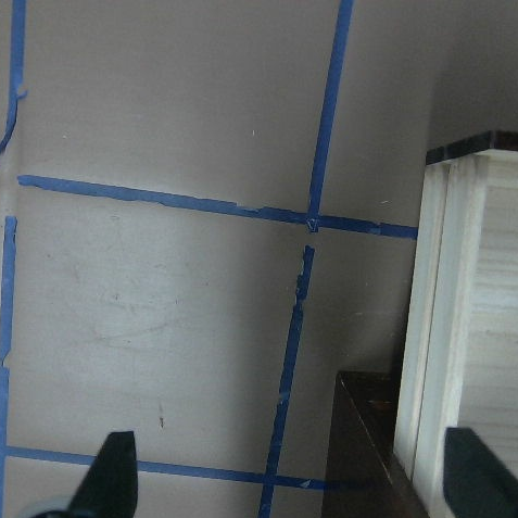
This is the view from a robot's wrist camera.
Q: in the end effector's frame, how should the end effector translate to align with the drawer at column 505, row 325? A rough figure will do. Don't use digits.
fifteen centimetres to the right and zero centimetres up
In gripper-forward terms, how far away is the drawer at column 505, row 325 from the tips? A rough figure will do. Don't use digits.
fifteen centimetres
